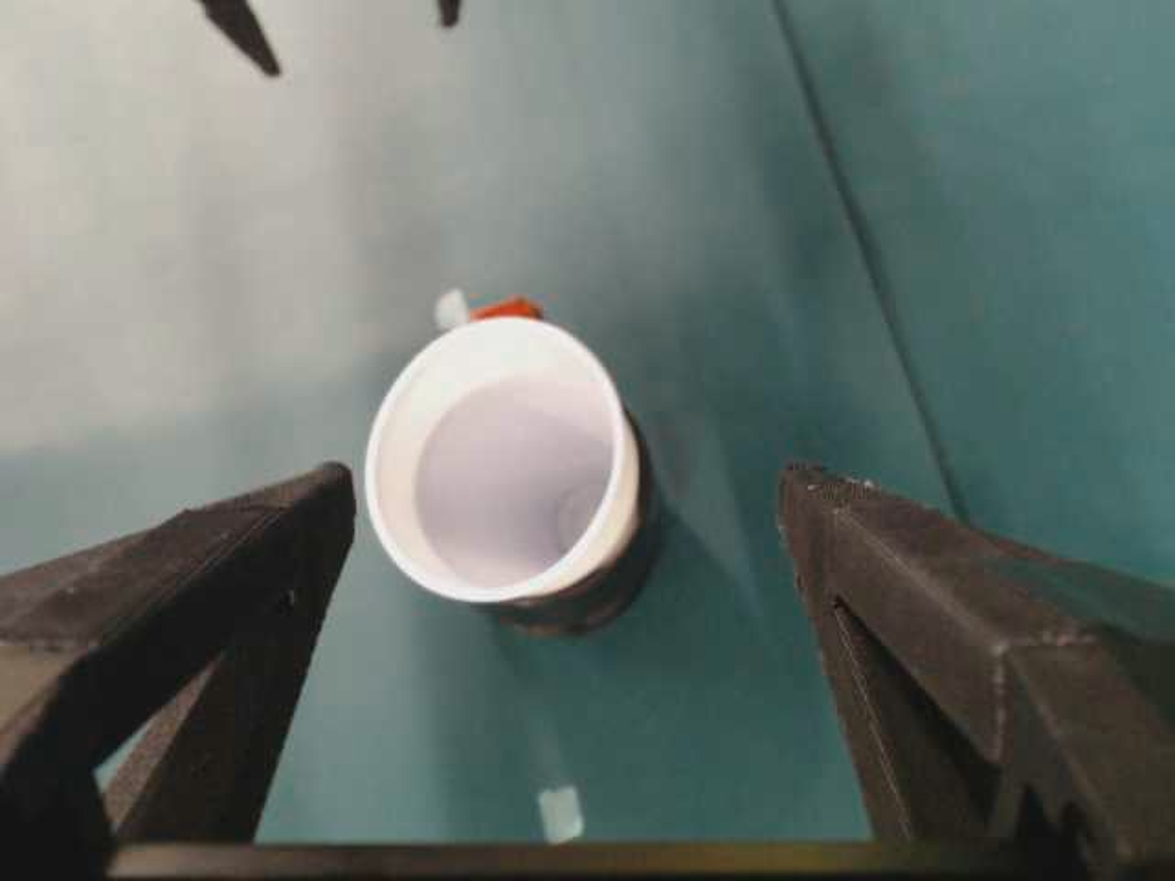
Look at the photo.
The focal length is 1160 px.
Query: the paper cup at (503, 450), width
Result: It's about 8.2 cm across.
